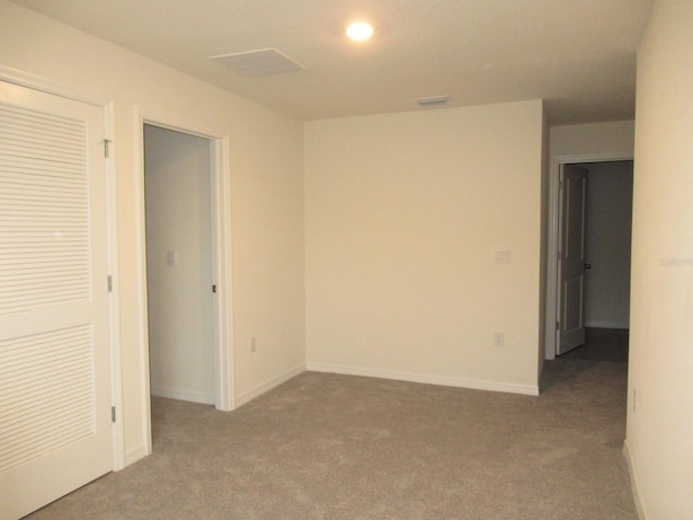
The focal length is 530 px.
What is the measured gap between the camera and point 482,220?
4634 millimetres

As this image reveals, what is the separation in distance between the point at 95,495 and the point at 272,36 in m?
2.64

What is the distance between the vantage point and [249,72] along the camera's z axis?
353 cm

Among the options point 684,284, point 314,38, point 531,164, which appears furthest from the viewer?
point 531,164

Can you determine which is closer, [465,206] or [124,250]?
[124,250]

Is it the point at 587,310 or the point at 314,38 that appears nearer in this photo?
the point at 314,38

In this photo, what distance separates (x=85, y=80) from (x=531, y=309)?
12.1 feet

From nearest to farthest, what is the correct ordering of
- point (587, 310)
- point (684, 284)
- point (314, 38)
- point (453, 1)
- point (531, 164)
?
point (684, 284) → point (453, 1) → point (314, 38) → point (531, 164) → point (587, 310)

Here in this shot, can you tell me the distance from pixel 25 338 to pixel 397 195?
3231 millimetres

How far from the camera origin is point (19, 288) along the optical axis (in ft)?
8.40

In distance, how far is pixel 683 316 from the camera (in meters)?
1.83

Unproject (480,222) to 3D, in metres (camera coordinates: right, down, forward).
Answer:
(1.17, -0.32, 4.64)

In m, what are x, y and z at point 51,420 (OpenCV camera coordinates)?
(-1.52, 0.83, 2.73)

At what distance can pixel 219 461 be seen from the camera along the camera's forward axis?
10.5 feet

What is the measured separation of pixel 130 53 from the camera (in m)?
3.14

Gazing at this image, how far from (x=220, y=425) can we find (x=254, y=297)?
1089 mm

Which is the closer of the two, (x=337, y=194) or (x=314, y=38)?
(x=314, y=38)

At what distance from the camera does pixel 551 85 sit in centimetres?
393

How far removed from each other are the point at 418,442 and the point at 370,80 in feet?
8.19

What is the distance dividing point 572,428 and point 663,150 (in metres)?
2.19

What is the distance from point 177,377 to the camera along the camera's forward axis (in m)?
4.44

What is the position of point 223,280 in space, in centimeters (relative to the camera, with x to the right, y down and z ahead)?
(-94, 16, 407)

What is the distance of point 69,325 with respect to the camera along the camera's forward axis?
9.22ft
